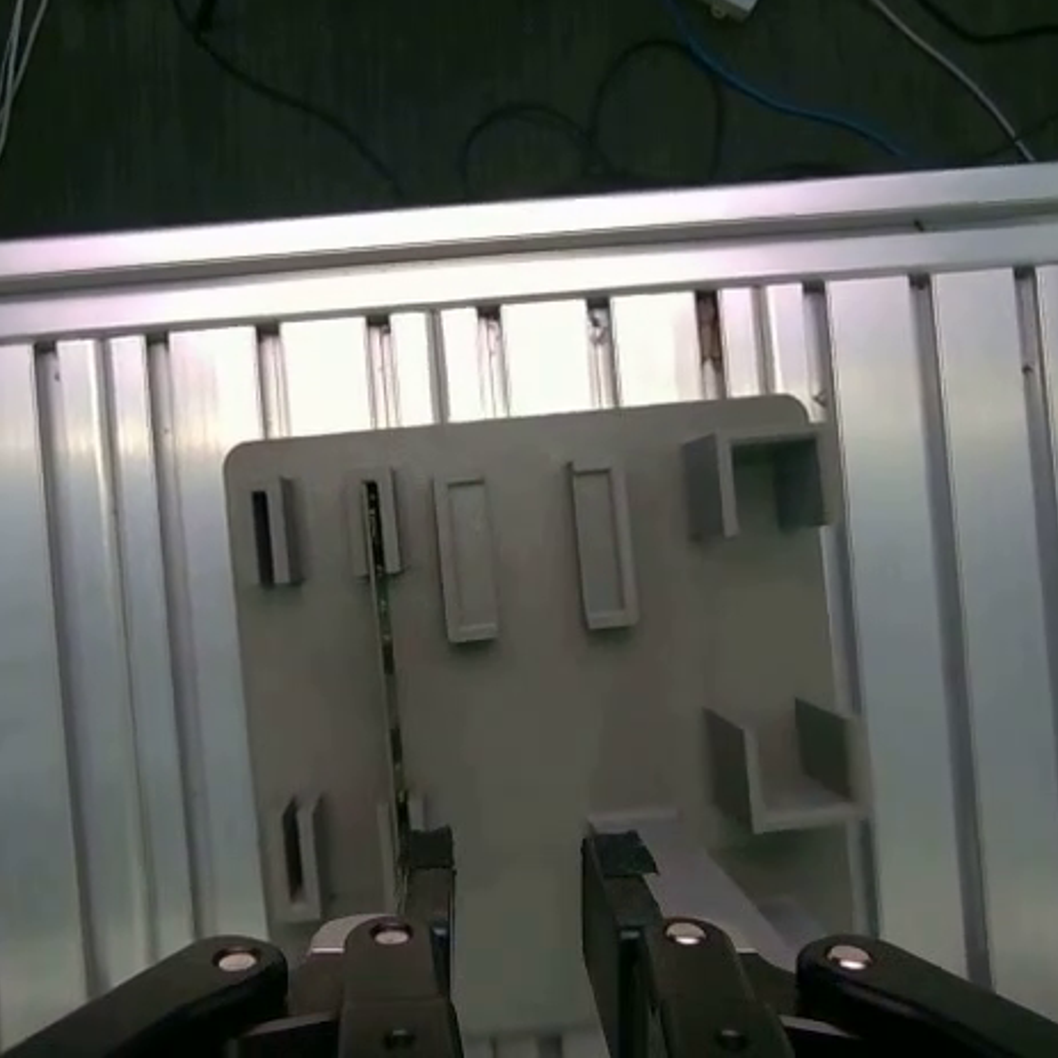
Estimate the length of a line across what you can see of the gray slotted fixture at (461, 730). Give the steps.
Real span ~ 20.6 cm
Edge pixels: (250, 750), (832, 697)
Span in the image = sqrt((832 - 250)**2 + (750 - 697)**2) = 584 px
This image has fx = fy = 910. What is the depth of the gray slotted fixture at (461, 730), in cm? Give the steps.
Distance = focal length * real span / span in the image = 910 * 20.6 / 584 = 32.1 cm
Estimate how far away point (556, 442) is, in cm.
31.6
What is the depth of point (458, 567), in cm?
30.7
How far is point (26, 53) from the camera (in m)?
1.148
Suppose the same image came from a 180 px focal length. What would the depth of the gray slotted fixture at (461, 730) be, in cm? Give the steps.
Distance = focal length * real span / span in the image = 180 * 20.6 / 584 = 6.3 cm
